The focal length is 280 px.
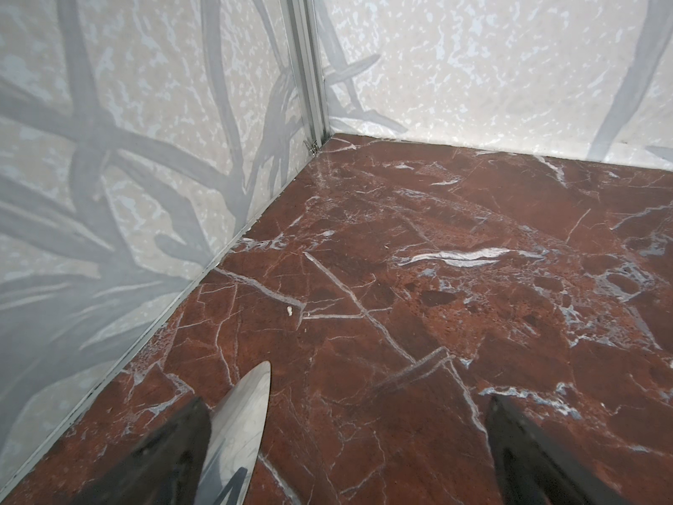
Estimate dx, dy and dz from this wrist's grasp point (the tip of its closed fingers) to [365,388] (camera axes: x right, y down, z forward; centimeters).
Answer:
(1.7, 3.5, 9.6)

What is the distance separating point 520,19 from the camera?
30.0cm

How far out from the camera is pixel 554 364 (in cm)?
18.3

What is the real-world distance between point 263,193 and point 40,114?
0.240 meters

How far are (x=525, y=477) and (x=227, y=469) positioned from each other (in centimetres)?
15.7

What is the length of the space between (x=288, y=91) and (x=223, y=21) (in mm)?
124

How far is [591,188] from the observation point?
28.7 cm

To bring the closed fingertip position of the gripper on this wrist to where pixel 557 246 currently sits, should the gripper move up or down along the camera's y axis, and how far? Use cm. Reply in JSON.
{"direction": "up", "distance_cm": 5.6}

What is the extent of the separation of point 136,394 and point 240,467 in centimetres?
9.9

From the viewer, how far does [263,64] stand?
369mm

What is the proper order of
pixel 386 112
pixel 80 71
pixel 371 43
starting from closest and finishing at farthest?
pixel 80 71, pixel 371 43, pixel 386 112

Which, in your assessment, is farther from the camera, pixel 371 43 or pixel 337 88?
pixel 337 88

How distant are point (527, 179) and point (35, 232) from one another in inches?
17.69

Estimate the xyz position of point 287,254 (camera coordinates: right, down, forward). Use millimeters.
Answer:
(-47, 2, 283)

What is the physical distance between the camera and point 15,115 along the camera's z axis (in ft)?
0.638

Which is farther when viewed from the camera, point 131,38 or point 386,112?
point 386,112

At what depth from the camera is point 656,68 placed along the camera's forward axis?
277 millimetres

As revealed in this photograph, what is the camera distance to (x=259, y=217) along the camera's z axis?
326 mm

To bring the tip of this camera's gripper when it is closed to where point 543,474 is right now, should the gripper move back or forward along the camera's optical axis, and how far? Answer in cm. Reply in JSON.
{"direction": "back", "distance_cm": 3.0}

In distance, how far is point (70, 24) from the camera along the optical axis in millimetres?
208

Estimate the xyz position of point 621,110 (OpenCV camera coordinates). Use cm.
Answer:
(32.5, -15.2, 30.8)

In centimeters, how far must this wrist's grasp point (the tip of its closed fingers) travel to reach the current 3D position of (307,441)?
10.1

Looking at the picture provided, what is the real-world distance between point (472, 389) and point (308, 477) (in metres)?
0.112

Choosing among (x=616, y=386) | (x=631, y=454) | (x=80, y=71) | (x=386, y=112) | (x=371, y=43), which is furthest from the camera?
(x=386, y=112)

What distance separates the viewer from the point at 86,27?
21.6 cm

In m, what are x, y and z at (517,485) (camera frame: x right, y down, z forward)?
(0.051, 0.061, 0.077)

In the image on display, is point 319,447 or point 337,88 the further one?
point 337,88
